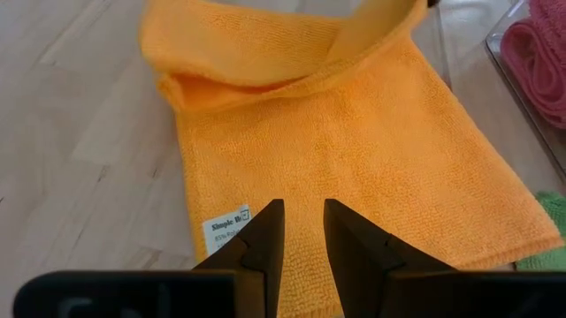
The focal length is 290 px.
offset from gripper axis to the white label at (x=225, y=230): Left 4 cm; down 3 cm.
